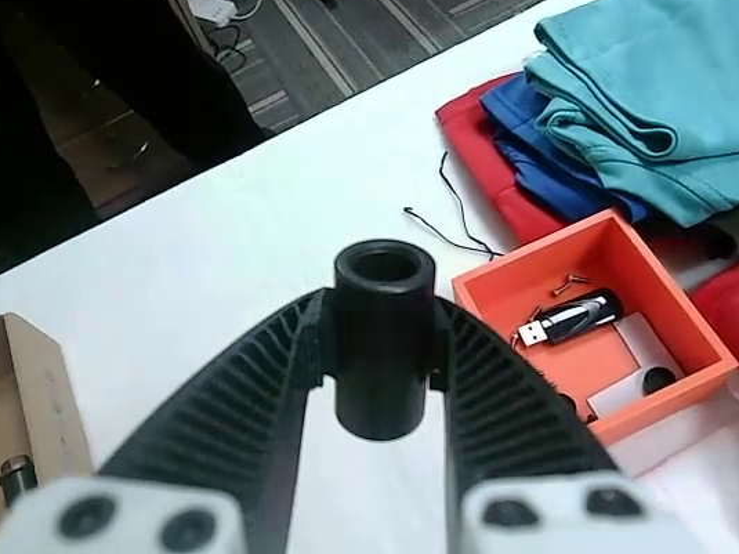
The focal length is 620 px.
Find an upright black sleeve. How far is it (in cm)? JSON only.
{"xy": [384, 354], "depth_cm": 12.8}
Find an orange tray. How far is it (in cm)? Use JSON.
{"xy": [652, 288], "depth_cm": 32.4}
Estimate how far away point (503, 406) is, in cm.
9.9
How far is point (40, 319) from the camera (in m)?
0.42
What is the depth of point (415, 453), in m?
0.33
